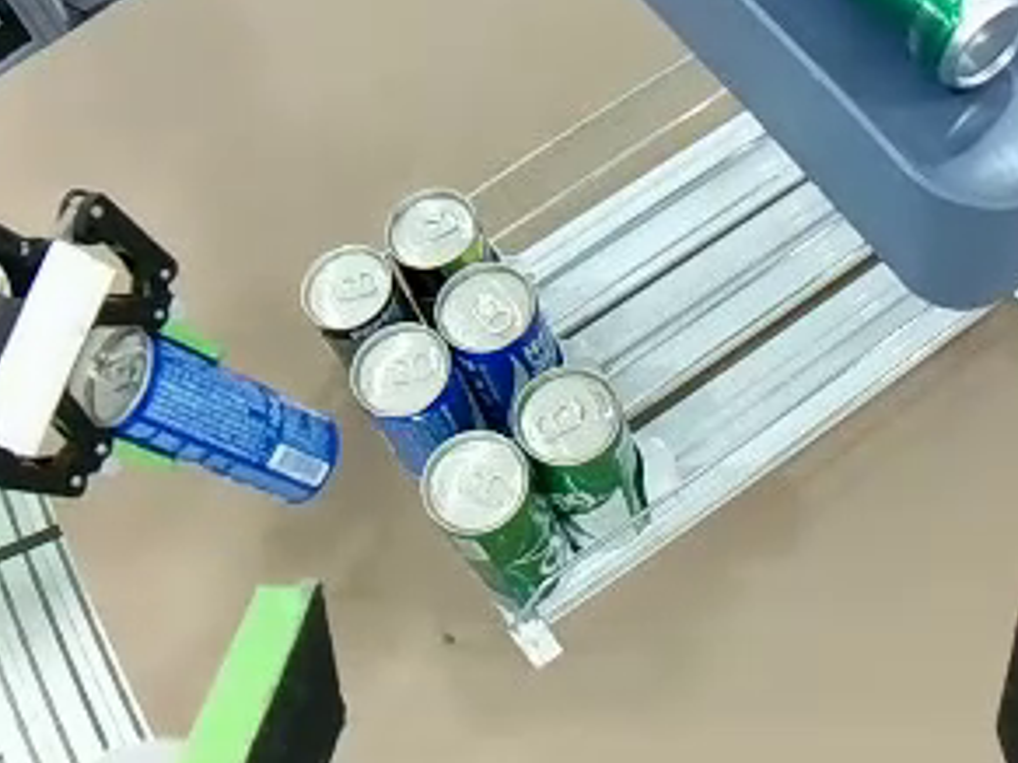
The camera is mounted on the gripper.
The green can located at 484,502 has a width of 47 mm.
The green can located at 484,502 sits 578 mm from the camera.
